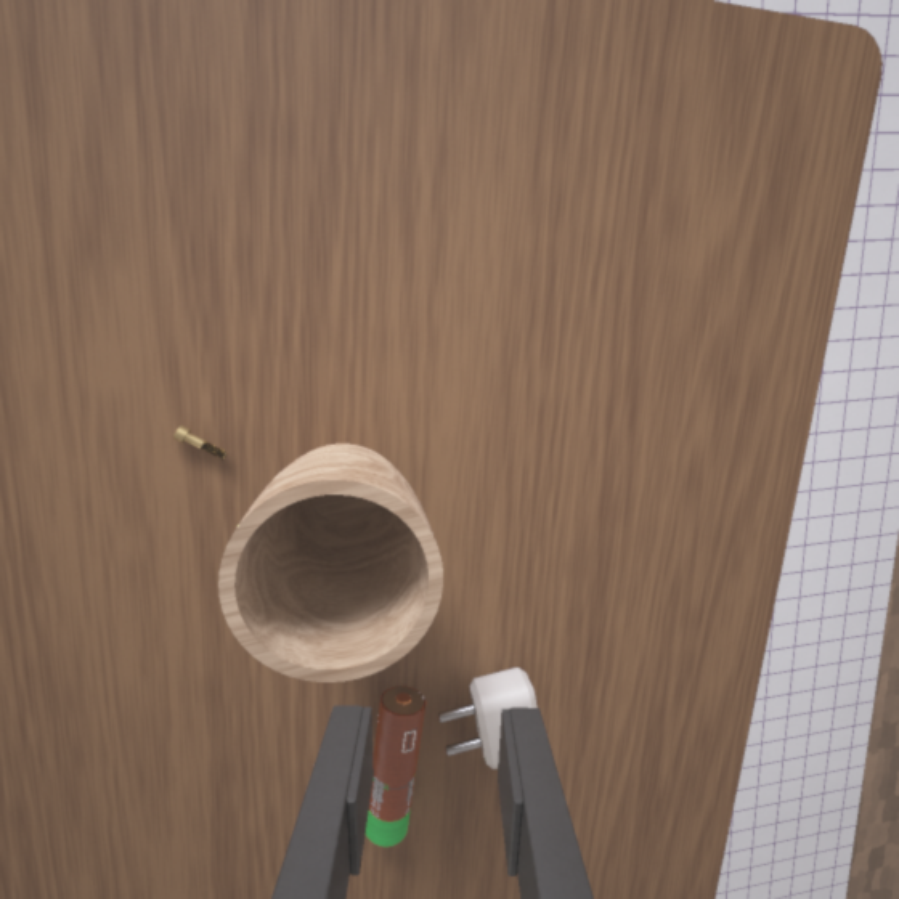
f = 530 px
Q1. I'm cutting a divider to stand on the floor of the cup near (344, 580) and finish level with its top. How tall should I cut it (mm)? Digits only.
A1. 88

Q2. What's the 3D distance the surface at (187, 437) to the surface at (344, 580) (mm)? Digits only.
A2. 85

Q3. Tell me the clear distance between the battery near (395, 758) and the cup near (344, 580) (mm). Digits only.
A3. 76

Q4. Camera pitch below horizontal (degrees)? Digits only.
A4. 74

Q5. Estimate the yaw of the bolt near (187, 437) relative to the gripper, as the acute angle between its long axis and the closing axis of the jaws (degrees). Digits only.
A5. 30

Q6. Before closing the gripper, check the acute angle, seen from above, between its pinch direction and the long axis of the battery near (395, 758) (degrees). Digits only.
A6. 83

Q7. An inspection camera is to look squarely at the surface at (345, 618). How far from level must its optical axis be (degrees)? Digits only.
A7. 3

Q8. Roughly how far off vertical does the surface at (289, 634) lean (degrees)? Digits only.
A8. 1

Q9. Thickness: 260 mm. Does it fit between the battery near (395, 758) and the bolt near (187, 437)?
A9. No.

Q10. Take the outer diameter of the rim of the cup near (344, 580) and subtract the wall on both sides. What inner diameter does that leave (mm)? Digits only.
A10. 50

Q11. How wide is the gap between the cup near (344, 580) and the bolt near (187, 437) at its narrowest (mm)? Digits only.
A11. 29

